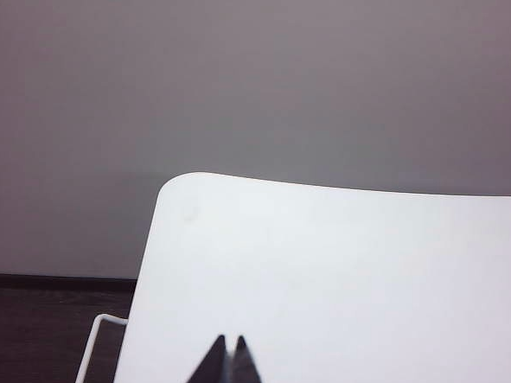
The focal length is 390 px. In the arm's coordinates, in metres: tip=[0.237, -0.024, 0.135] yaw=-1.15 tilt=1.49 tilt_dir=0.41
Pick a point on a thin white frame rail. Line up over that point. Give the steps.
Thin white frame rail: at (88, 358)
Going straight down, the gripper lands: below the picture
Gap right in the picture ≈ -0.110 m
Gap up in the picture ≈ 0.114 m
Picture right, in the arm's axes = (cos(yaw), sin(yaw)) = (cos(-1.15), sin(-1.15)) = (0.408, -0.913)
Picture up, in the arm's axes = (-sin(yaw), cos(yaw)) = (0.913, 0.408)
Move = gap right × picture right + gap up × picture up = -0.110 × (0.408, -0.913) + 0.114 × (0.913, 0.408) = (0.059, 0.147) m
New position = tip + move = (0.237, -0.024) + (0.059, 0.147) = (0.296, 0.123) m
Length of the move = √(0.059² + 0.147²) = 0.158 m
Lined up to begin with (within 0.02 m)? 0.158 ≥ 0.02, so no
